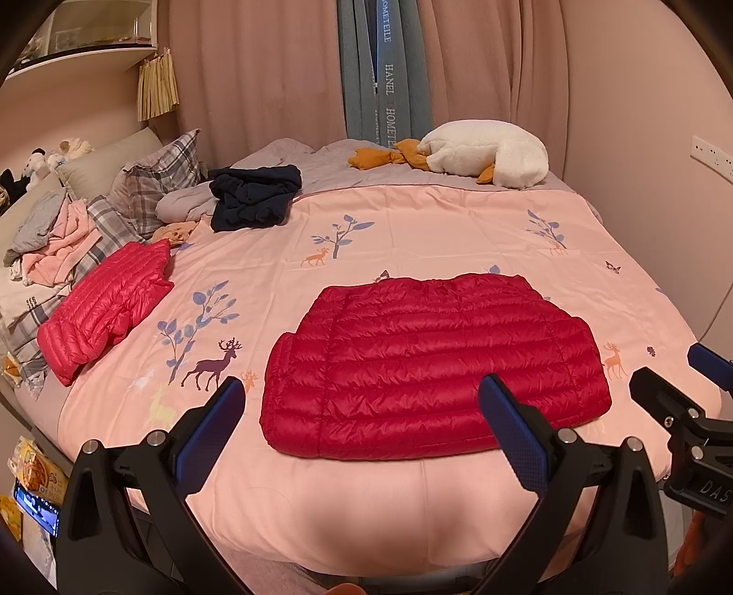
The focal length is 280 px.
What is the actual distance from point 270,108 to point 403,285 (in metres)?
1.46

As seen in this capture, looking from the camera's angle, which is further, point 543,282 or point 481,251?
point 481,251

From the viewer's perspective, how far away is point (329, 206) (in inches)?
32.93

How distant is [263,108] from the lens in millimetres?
1253

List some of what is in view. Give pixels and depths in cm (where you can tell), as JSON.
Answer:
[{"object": "deep red jacket", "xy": [435, 366], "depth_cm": 29.7}, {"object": "dark navy garment", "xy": [254, 197], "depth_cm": 77.9}, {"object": "white plush goose", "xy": [486, 154], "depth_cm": 80.8}, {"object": "folded pink-red jacket", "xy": [103, 311]}, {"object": "bed", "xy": [458, 238], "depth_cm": 67.2}, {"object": "pink curtains", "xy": [495, 69]}]

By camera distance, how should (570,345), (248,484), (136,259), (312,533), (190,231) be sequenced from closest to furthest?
(312,533), (248,484), (570,345), (136,259), (190,231)

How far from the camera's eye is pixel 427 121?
4.192ft

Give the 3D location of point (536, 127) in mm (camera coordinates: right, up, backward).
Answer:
(992, 979, -1174)

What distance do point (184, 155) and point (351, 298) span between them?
4.145ft

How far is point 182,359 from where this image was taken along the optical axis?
16.78 inches

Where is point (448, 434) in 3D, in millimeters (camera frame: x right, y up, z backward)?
(87, -141, -258)

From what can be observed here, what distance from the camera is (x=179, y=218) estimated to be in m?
0.85

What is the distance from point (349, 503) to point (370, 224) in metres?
0.68

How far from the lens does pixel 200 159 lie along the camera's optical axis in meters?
1.39

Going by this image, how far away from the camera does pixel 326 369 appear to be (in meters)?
0.32

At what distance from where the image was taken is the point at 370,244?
680mm

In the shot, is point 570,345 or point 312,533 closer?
point 312,533

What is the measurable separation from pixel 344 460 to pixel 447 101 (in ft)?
5.23
